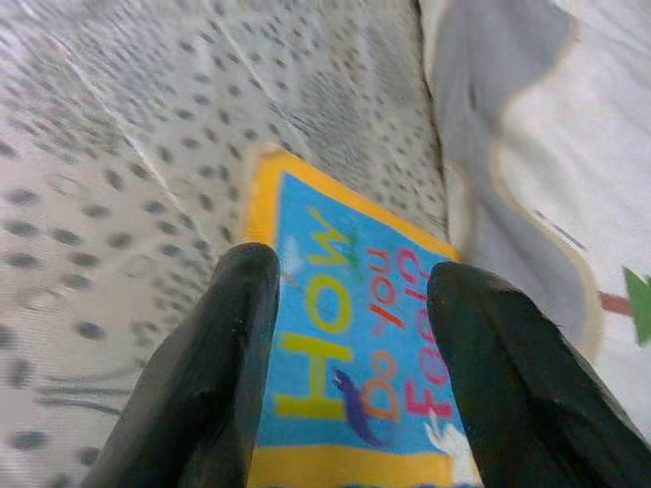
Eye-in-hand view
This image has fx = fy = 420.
Q1. Give the 3D distance separating the surface at (84, 225) and the surface at (183, 358). Measure in inches.
A1. Straight line: 4.5 inches.

Q2. Is there a book in view? (yes/no)
A2. Yes.

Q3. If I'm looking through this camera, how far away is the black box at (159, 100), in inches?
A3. I don't see any black box in this image.

